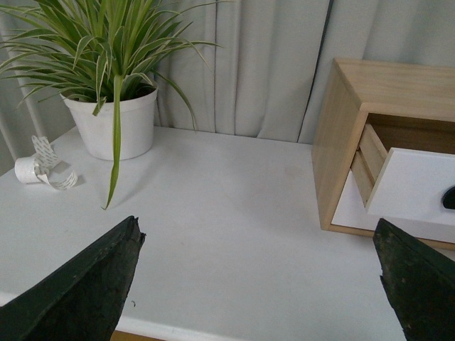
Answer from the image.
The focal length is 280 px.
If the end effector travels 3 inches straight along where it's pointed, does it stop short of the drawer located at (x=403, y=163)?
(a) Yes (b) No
(a)
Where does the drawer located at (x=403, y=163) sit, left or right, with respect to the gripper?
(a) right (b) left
(a)
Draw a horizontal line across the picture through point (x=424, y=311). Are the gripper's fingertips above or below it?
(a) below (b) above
(b)
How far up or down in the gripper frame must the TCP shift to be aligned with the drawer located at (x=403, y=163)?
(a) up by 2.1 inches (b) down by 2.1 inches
(b)
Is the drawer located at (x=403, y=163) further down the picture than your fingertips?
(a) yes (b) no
(b)
